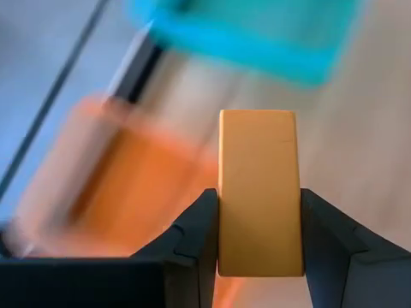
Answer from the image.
From the lens, the orange bin at (121, 183) is about 287 millimetres away.
The held orange block at (258, 192) and the point at (273, 54) differ in depth, and the closer of them is the held orange block at (258, 192).
The offset in depth of the point at (101, 159) relative to the point at (226, 265) is 204 millimetres.
The point at (357, 27) lies at roughly 233 millimetres from the camera.
Going straight from the orange bin at (121, 183) to the held orange block at (258, 192) covers 221 millimetres.
The estimated distance from the point at (357, 27) to the point at (403, 145) is 112 millimetres.
Looking through the camera, the point at (403, 145) is about 199 millimetres away.
